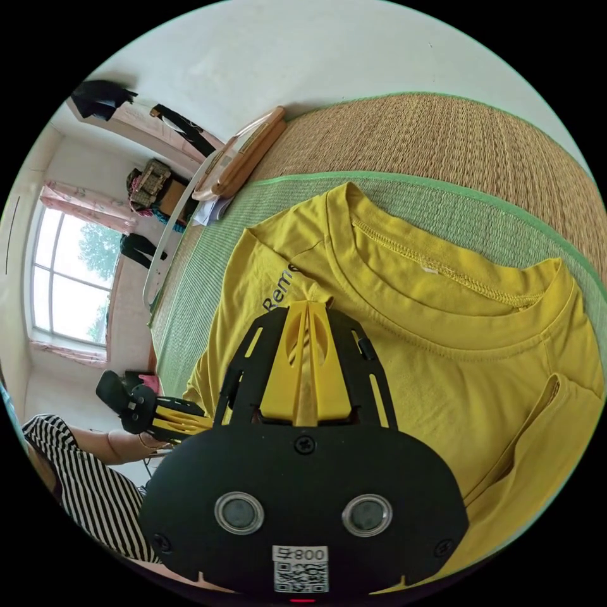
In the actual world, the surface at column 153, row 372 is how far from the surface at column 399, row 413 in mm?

4712 mm

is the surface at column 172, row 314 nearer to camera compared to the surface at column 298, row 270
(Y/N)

N

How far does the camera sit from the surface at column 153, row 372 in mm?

2977 mm

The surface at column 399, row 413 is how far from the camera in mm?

144 mm

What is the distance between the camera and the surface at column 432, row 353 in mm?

141 mm

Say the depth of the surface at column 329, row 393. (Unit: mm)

66 mm

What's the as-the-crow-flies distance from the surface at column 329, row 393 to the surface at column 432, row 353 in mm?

134 mm

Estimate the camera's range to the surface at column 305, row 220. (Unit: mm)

259 mm

